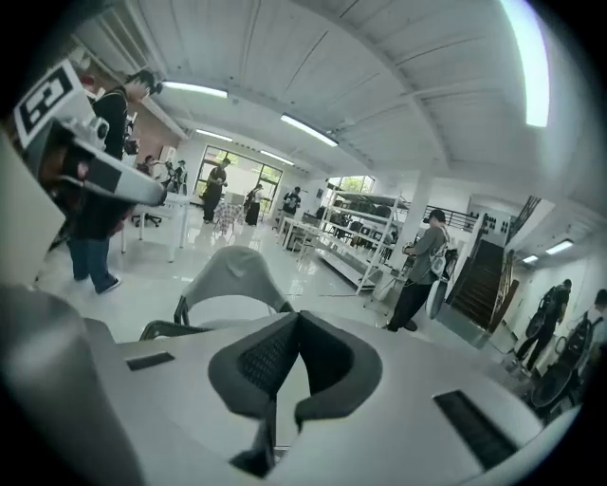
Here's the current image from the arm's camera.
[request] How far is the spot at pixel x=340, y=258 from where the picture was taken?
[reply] 151.5 inches
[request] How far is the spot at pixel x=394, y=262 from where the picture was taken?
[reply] 89.7 inches
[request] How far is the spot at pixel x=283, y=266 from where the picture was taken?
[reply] 102.8 inches
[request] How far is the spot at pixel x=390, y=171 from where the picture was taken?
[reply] 107.8 inches
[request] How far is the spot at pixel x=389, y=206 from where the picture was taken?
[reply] 100.1 inches
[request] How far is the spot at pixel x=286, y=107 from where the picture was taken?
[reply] 82.3 inches
